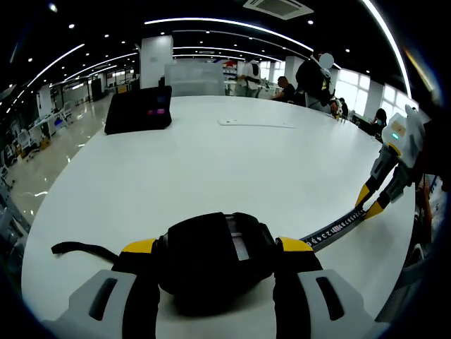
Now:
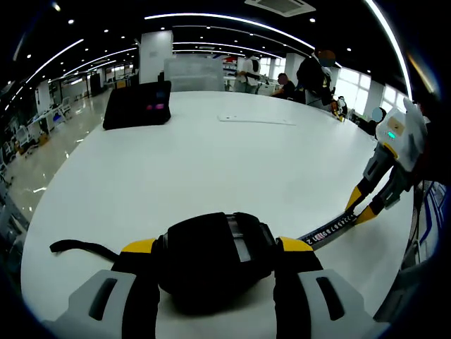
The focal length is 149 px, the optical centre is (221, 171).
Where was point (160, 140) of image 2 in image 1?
[161, 144]
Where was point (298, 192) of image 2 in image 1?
[299, 194]
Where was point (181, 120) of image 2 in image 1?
[182, 124]
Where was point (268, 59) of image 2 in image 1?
[268, 63]
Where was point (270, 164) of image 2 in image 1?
[271, 167]
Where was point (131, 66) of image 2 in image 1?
[132, 71]
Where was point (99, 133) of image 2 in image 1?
[100, 137]
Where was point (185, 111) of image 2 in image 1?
[186, 116]
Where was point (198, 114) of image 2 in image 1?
[199, 119]
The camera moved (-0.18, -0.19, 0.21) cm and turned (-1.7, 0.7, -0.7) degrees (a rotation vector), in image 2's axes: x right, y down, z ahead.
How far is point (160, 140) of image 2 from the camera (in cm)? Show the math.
Same point in image 1: (161, 144)
Lens distortion: too large to triangulate
Estimated depth ≈ 32.4 cm
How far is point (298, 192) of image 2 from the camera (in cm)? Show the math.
Same point in image 1: (299, 194)
Lens distortion: too large to triangulate
Estimated depth ≈ 22.8 cm
